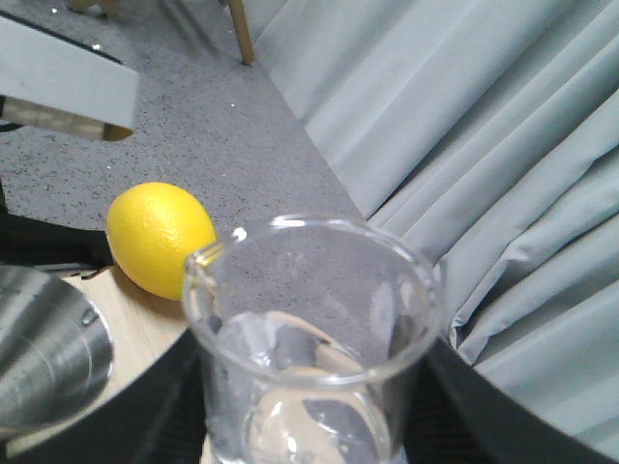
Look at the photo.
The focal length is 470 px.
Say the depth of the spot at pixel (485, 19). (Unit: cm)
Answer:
In this image, the depth of the spot at pixel (485, 19) is roughly 55.8cm.
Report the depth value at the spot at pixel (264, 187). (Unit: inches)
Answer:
The spot at pixel (264, 187) has a depth from the camera of 21.9in.
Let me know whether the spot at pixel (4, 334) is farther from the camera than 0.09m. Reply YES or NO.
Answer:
YES.
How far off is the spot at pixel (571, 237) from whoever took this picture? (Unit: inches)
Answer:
The depth of the spot at pixel (571, 237) is 19.3in.
